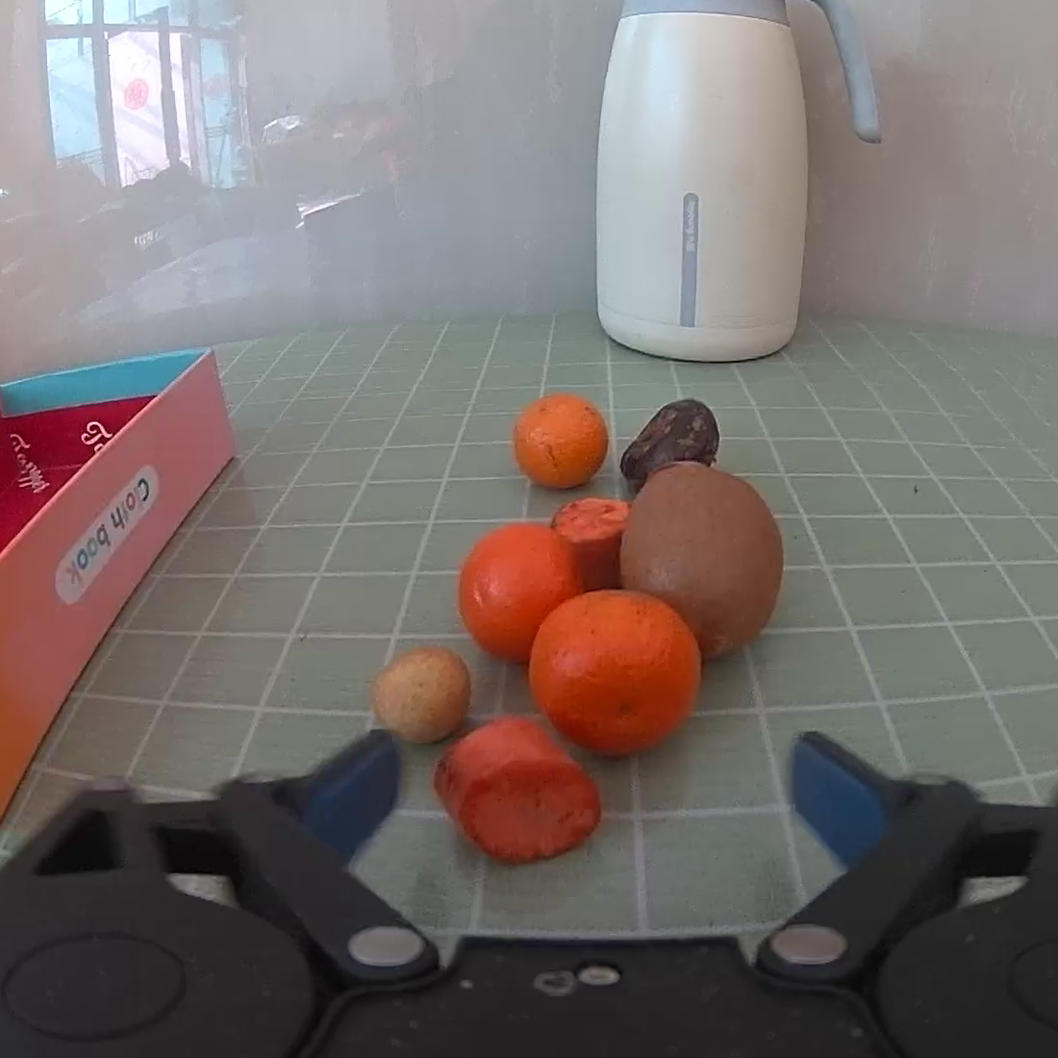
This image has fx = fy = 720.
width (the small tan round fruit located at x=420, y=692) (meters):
0.026
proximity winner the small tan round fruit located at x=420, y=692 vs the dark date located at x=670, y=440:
small tan round fruit
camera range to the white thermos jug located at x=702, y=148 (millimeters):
340
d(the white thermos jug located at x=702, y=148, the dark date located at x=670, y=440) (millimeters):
196
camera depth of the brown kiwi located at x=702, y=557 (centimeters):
19.4
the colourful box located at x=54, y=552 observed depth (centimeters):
18.8
